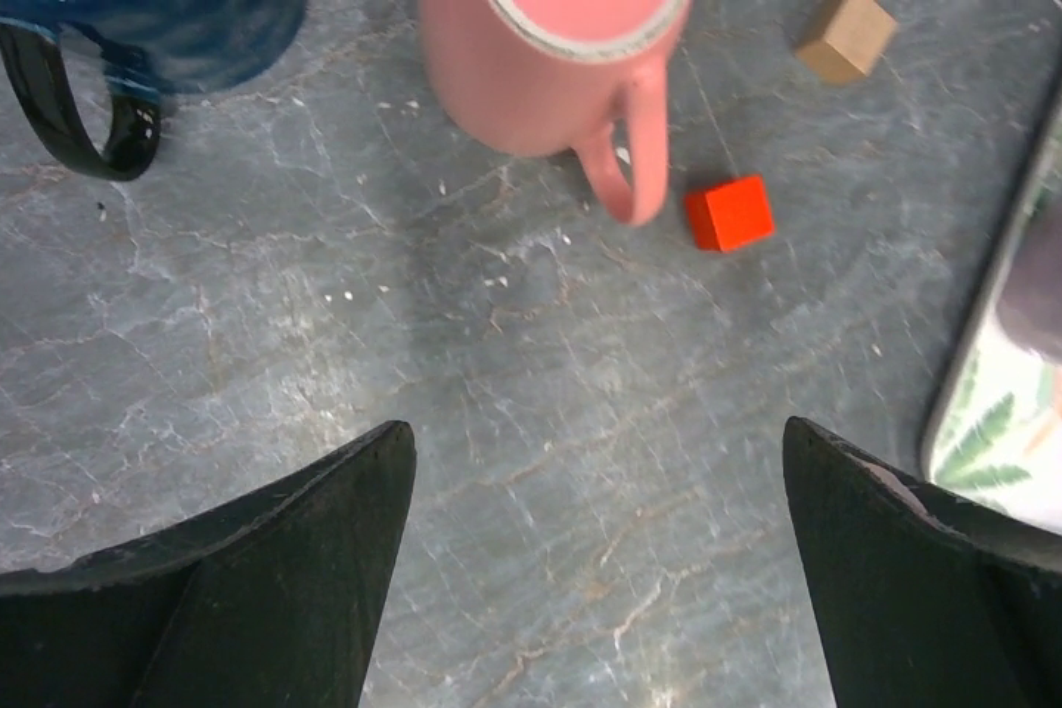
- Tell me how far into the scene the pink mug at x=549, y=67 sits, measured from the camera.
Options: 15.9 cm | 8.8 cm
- 15.9 cm
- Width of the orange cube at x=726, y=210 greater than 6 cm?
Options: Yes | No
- No
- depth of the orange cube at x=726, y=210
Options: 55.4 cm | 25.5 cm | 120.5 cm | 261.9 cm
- 25.5 cm
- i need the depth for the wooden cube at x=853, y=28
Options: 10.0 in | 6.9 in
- 10.0 in
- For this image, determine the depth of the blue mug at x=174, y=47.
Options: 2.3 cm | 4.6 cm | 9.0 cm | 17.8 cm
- 17.8 cm
